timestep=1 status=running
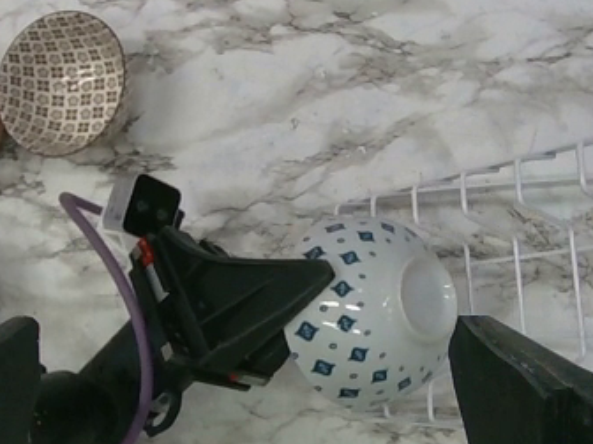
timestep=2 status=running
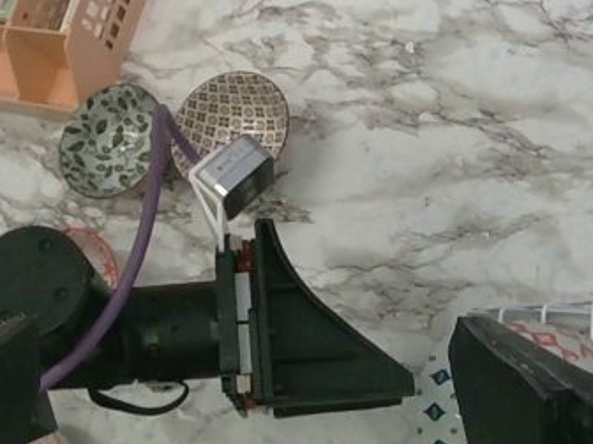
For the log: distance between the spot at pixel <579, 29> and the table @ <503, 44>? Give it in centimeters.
6.3
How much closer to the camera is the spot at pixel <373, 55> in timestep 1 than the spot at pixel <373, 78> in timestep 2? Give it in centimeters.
11.4
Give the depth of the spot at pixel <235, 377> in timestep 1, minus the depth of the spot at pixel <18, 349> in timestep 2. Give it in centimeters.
26.4
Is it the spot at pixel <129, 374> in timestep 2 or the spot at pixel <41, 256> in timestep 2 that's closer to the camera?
spot at pixel <41, 256> in timestep 2
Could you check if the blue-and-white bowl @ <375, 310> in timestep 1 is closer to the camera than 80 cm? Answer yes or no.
yes
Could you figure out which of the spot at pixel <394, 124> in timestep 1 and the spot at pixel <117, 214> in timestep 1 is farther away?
spot at pixel <394, 124> in timestep 1
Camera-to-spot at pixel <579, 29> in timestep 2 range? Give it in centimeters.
60.4
